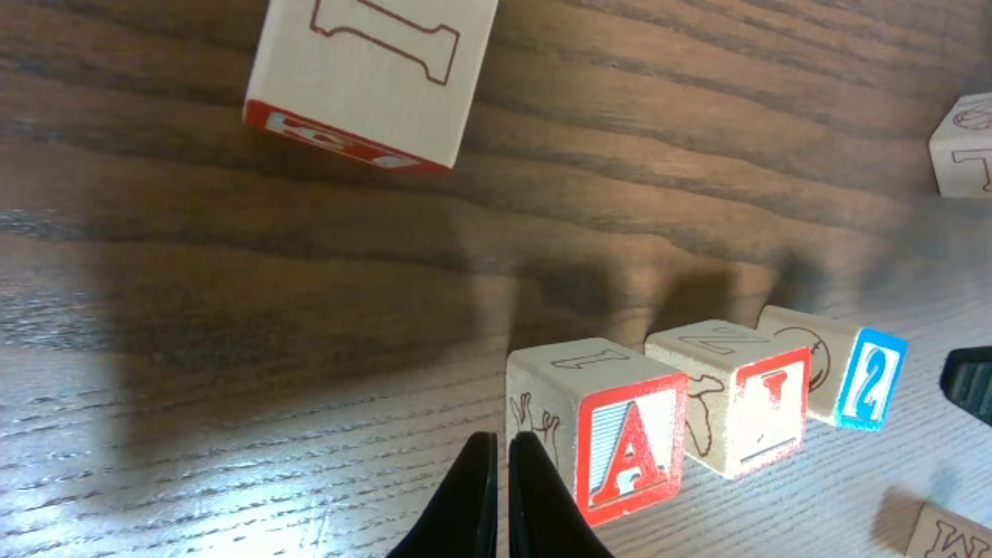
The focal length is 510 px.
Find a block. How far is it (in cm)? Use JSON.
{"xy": [594, 396], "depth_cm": 9.7}
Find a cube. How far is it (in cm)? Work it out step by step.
Position in the image: (859, 355)
Endpoints: (812, 416), (836, 322)
Apparent size = sqrt((836 - 812)^2 + (416 - 322)^2) = 97 px
True size ≈ 2.8 cm
Depth = focal length * true size / apparent size = 510 * 2.8 / 97 = 14.7 cm
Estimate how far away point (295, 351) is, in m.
0.099
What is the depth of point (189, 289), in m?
0.089
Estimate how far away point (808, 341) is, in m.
0.149
